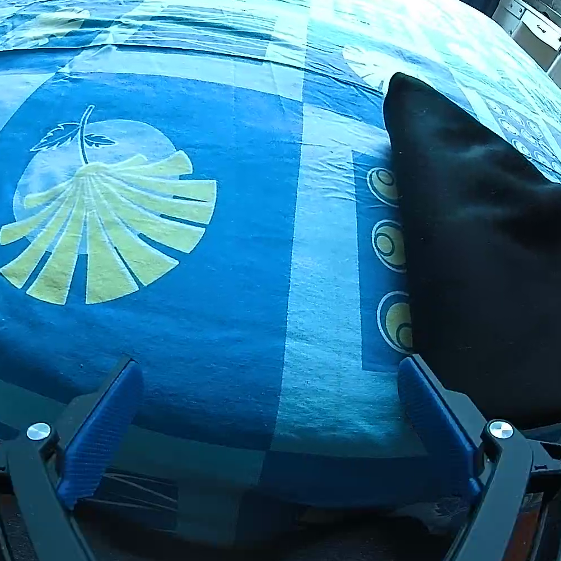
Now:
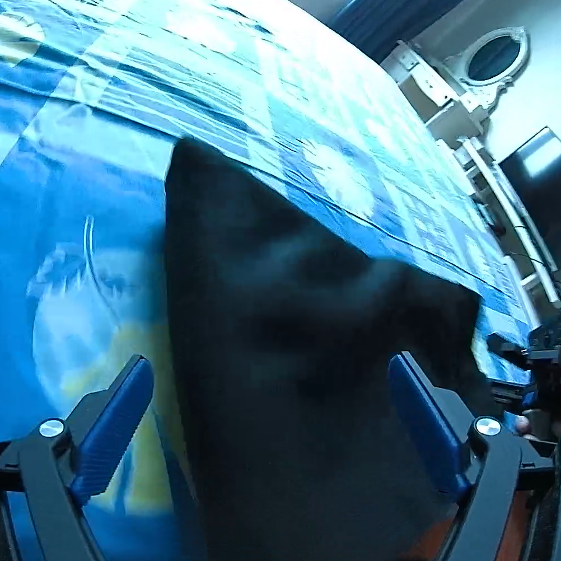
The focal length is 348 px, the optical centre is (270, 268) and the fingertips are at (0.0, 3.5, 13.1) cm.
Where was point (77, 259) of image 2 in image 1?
[73, 130]
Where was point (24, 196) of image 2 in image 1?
[47, 102]
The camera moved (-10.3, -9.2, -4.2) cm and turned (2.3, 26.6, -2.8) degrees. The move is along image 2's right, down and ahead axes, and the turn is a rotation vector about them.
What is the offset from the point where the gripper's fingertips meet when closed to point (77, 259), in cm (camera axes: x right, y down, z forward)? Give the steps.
Same point in image 1: (73, 130)
Lens distortion: too large to triangulate
Depth by eye ~ 16.1 cm
Right of the camera ~ -10.1 cm
Down from the camera ~ -0.5 cm
Offset = (right, down, depth) - fingertips = (-10.1, -0.5, 16.1) - (0.0, 3.5, 13.1) = (-10.1, -4.0, 3.0) cm
Would closing now pinch that exact spot? no
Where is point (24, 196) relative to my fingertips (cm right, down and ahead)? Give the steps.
Same point in image 1: (47, 102)
Lens distortion: too large to triangulate
Depth by eye ~ 15.5 cm
Right of the camera ~ -13.7 cm
Down from the camera ~ -4.0 cm
Offset = (right, down, depth) - fingertips = (-13.7, -4.0, 15.5) - (0.0, 3.5, 13.1) = (-13.7, -7.5, 2.4) cm
Would closing now pinch that exact spot? no
